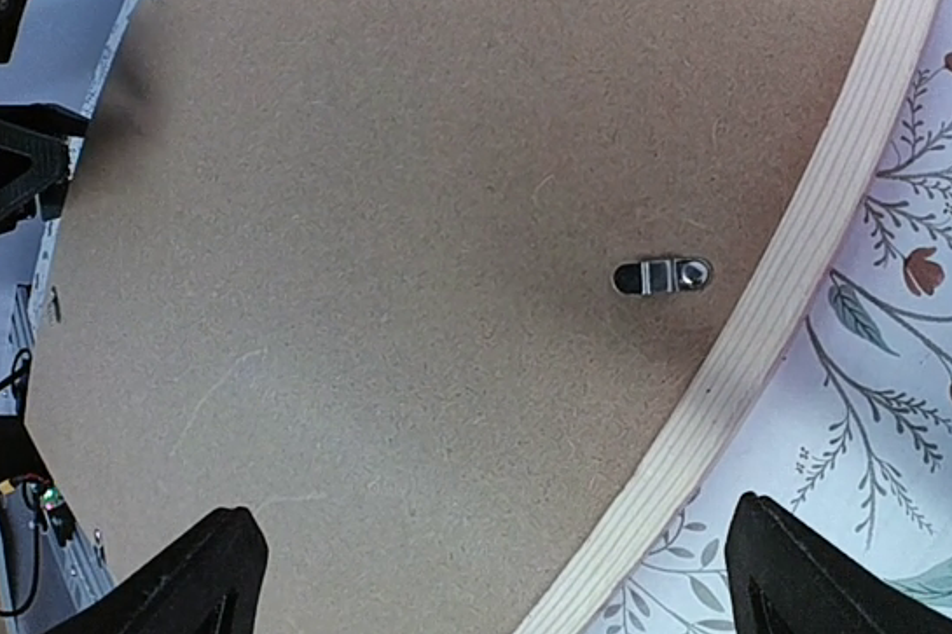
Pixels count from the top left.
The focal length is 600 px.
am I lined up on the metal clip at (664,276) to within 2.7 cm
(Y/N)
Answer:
N
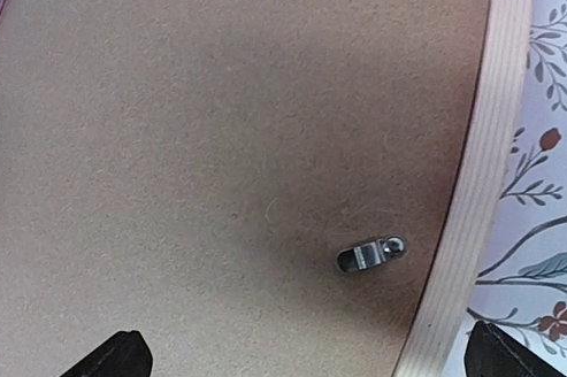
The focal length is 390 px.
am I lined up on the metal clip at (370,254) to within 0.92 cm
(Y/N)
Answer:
N
